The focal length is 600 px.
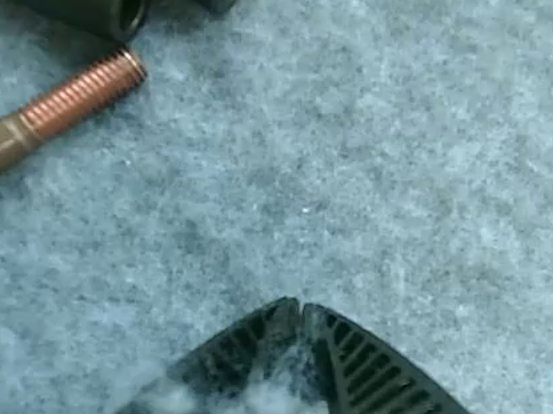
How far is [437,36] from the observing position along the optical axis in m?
0.140

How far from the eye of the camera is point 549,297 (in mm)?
134

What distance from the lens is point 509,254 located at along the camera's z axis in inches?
5.30

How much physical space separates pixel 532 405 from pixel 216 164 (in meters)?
0.089

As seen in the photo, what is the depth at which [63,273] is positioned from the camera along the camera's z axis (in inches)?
5.26

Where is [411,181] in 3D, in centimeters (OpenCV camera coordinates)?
(3.1, -0.6, 13.6)

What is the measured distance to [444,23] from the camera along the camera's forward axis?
0.141 metres

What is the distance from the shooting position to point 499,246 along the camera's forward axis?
0.442 ft

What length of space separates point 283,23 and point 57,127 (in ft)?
0.178

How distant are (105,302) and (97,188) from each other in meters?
0.025

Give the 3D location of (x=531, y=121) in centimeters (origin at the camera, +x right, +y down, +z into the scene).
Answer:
(6.1, -2.0, 13.8)

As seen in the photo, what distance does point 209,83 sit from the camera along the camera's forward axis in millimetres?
138

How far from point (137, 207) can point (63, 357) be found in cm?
3.5

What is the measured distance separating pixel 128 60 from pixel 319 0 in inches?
1.80

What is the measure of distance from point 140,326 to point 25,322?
0.076 ft

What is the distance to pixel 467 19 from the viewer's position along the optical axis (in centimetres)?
14.1

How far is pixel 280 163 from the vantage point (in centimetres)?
13.7

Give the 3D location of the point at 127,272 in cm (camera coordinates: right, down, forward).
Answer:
(-3.2, 1.4, 13.4)
